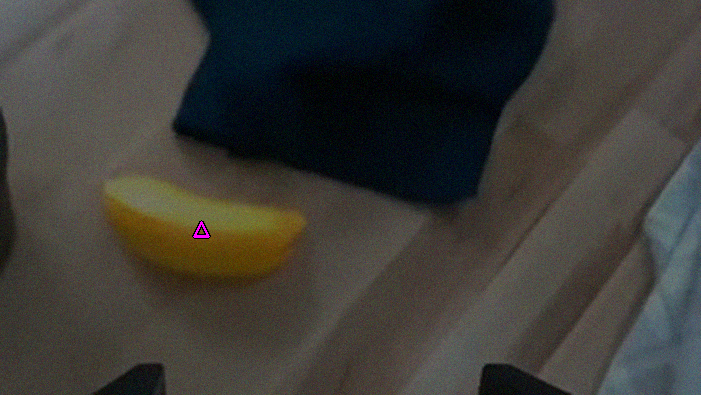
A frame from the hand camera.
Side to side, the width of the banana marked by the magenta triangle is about 1.4 inches.
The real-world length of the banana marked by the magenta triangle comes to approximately 3.4 inches.
